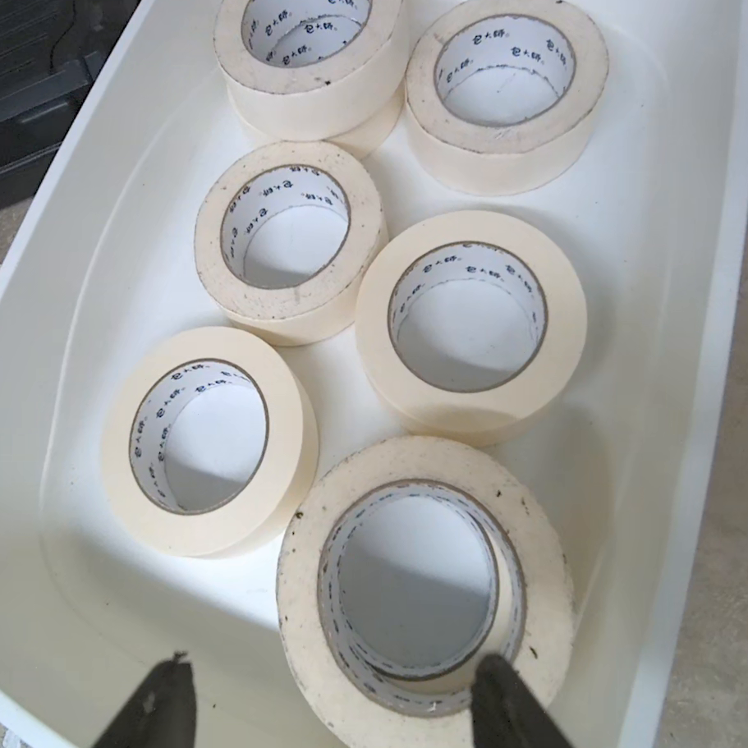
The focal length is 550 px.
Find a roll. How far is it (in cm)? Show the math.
Position in the image: (552, 590)
Edges: (309, 704), (535, 499)
Size in the image = sqrt((535 - 309)**2 + (704 - 499)**2) = 305 px
Actual size ~ 11.4 cm
Depth = focal length * actual size / size in the image = 550 * 11.4 / 305 = 20.6 cm
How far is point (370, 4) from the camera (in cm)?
32.2
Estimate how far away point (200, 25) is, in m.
0.372
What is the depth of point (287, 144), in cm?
34.5
